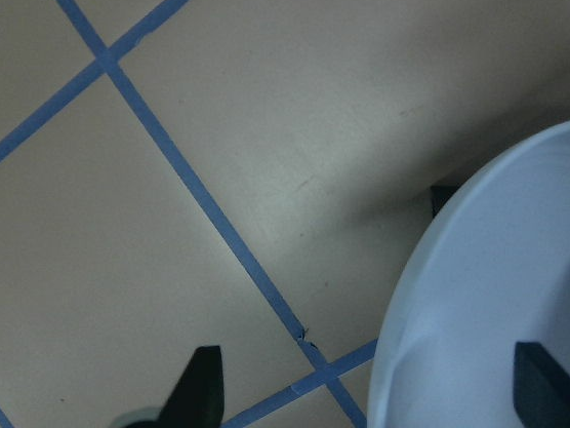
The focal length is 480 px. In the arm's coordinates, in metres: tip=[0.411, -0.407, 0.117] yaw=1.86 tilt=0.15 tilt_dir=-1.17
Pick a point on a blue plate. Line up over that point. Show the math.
Blue plate: pixel (530, 275)
Where the gripper would land: (364, 354)
Offset right in the image ≈ 0.071 m
Offset up in the image ≈ 0.005 m
Image right, in the arm's axes = (cos(yaw), sin(yaw)) = (cos(1.86), sin(1.86)) = (-0.285, 0.958)
Image up, in the arm's axes = (-sin(yaw), cos(yaw)) = (-0.958, -0.285)
Move = offset right * image right + offset up * image up = 0.071 * (-0.285, 0.958) + 0.005 * (-0.958, -0.285) = (-0.025, 0.067) m
Goal = tip + move = (0.411, -0.407) + (-0.025, 0.067) = (0.386, -0.340) m
Distance to move = sqrt((-0.025)^2 + 0.067^2) = 0.072 m
Lined up already (within 0.02 m)? 0.072 >= 0.02, so no
